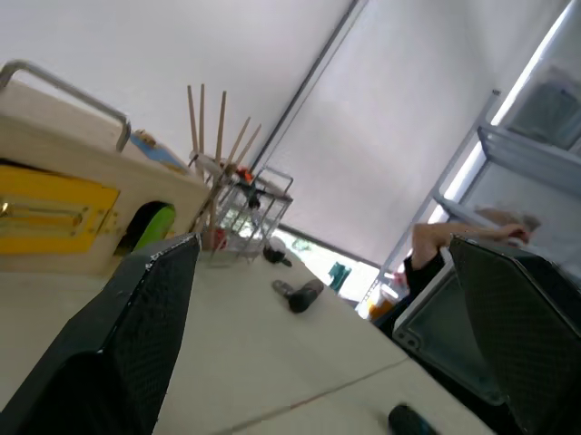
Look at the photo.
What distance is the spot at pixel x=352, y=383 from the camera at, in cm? 46.4 centimeters
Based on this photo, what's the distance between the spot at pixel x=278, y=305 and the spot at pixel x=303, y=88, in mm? 742 millimeters
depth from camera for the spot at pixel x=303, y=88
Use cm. 107.8 centimeters
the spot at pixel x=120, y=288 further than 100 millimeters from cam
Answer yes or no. no
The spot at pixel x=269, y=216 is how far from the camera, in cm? 60.7 centimeters
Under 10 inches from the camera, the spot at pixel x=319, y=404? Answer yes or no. no
